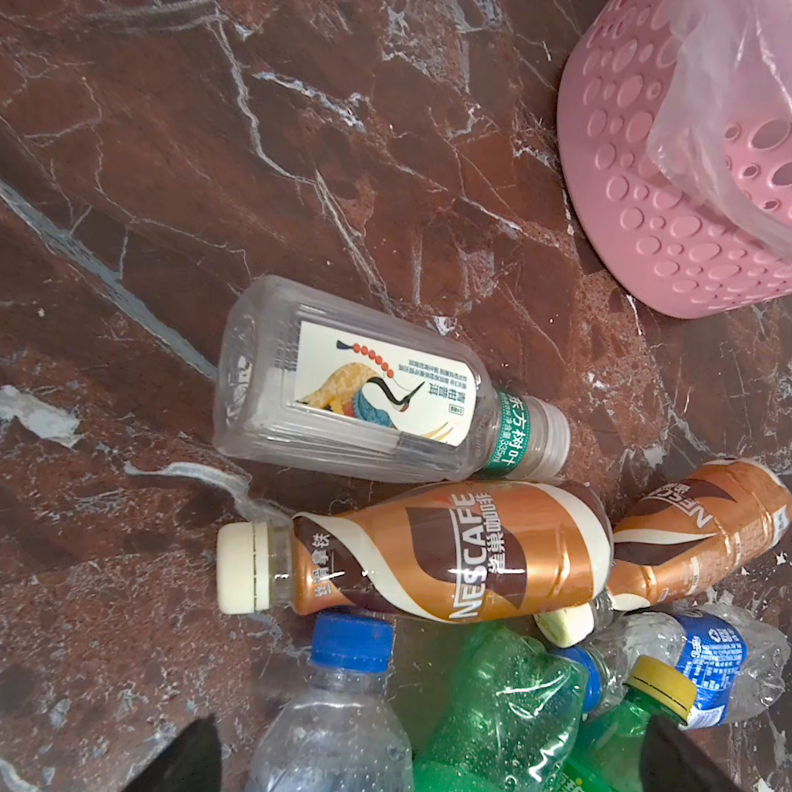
Input: which direction does the pink bin located at <674, 250> need to be dragged to reach the green bottle located at <486, 768>, right or left?
[1] left
[2] right
Output: [1]
Input: Seen from the camera, does the green bottle located at <486, 768> have to move closer or farther to get over to the pink bin located at <674, 250>?
[1] closer
[2] farther
Output: [2]
Input: To get to the green bottle located at <486, 768>, what vertical direction in the photo does the pink bin located at <674, 250> need to move in?
[1] down
[2] up
Output: [1]
